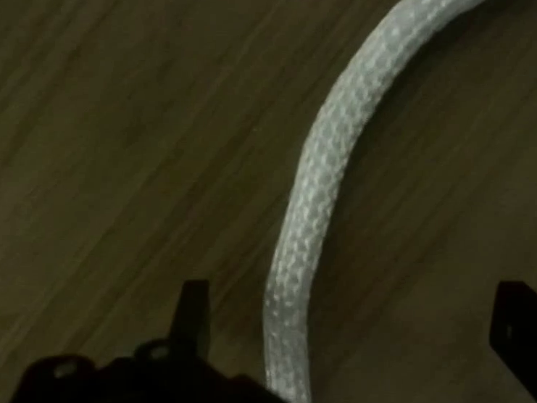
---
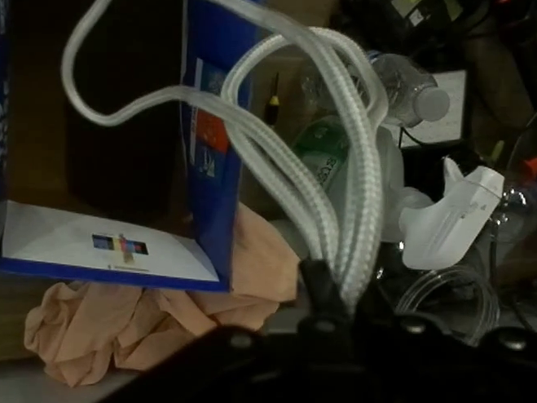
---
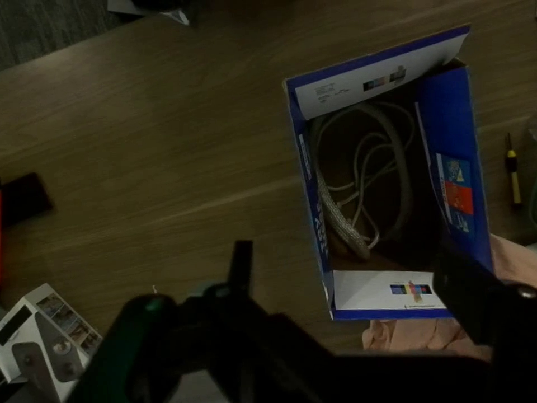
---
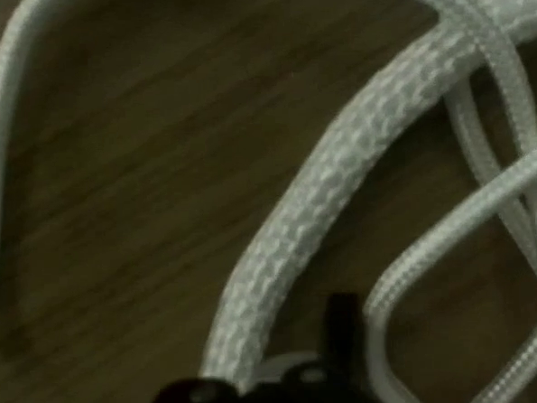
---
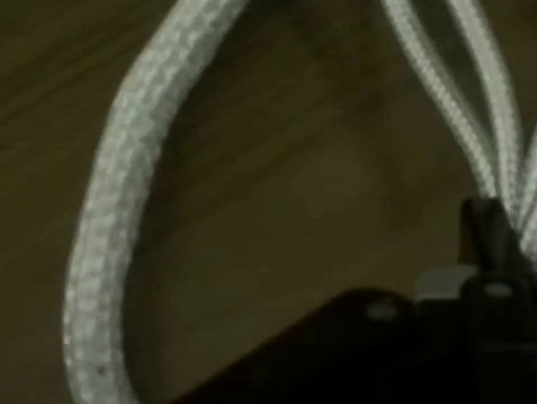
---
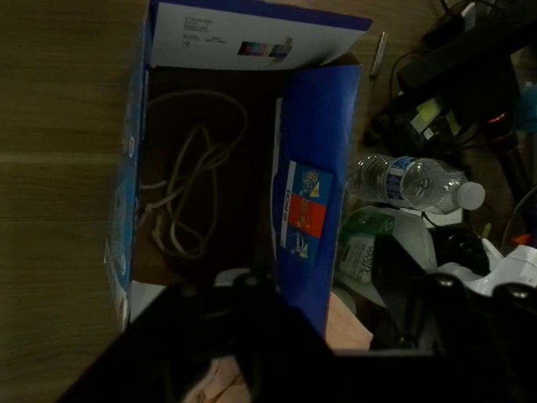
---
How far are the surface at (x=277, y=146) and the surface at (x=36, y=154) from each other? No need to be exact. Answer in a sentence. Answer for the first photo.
My estimate is 7 cm.
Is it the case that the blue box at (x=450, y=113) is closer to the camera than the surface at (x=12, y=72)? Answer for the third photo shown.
yes
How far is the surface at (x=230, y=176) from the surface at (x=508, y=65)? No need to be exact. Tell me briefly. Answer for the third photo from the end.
Looks like 7 cm.
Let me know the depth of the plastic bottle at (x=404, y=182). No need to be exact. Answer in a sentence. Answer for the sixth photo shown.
It's roughly 47 cm from the lens.
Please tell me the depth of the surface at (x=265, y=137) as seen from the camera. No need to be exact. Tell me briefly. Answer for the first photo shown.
17 cm.
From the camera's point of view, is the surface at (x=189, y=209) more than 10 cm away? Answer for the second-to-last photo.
yes
